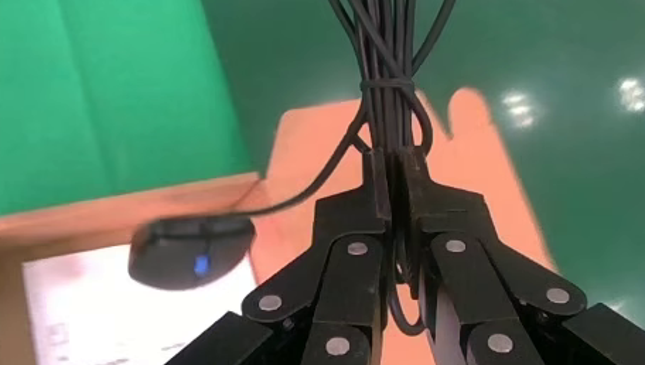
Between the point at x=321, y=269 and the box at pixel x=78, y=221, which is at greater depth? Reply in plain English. The box at pixel x=78, y=221, I'd say.
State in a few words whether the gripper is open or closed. Nearly closed
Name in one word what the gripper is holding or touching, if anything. Cable
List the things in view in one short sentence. A black gripper, a bundled black cable, a black computer mouse, an open cardboard box with something white inside, and a green surface are in view.
